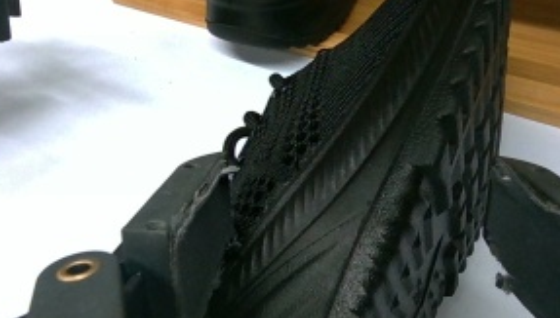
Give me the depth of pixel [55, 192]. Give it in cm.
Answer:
24 cm
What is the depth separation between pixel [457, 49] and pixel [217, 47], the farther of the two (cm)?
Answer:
19 cm
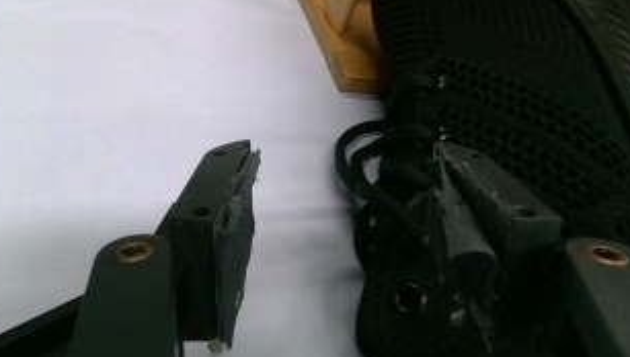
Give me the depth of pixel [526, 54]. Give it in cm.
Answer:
15 cm
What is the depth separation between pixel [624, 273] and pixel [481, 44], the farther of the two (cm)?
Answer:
9 cm
